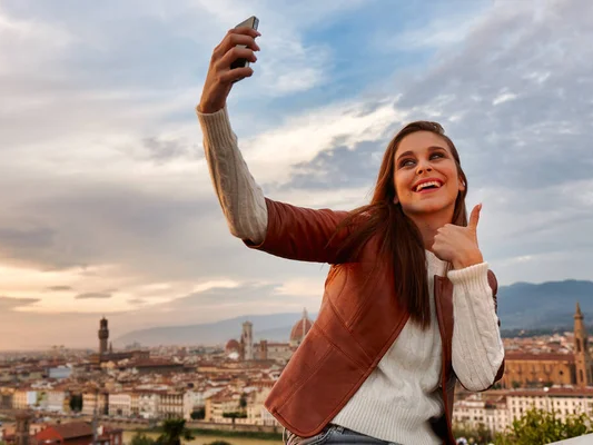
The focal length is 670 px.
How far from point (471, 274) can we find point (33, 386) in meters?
47.2

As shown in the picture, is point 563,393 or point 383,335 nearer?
point 383,335

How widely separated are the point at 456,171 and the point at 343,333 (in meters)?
0.40

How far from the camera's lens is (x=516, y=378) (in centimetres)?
3935

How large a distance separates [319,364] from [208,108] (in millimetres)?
437

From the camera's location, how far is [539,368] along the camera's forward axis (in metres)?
38.8

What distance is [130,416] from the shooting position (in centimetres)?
3843

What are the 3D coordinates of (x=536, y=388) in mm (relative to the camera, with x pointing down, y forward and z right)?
(9238, 37042, 13349)

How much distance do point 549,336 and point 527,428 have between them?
2314 inches

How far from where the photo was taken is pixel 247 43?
0.94 meters

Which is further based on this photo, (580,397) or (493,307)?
(580,397)

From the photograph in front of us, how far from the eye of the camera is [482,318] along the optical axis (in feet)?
3.54

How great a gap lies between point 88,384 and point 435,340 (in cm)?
4561

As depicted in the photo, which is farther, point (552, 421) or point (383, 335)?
point (552, 421)

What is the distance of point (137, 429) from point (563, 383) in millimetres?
24171

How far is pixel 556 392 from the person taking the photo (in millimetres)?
32604

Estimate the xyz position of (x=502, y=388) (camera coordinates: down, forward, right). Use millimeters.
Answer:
(9768, 39166, 12089)

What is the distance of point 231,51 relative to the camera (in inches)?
36.6

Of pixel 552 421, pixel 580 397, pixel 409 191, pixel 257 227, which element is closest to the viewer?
pixel 257 227

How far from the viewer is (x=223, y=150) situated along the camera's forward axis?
38.4 inches

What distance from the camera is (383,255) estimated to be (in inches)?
44.2

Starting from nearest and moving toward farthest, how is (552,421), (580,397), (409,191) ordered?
(409,191) < (552,421) < (580,397)

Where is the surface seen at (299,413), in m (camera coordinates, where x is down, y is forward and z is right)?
(0.30, 1.05, 0.01)
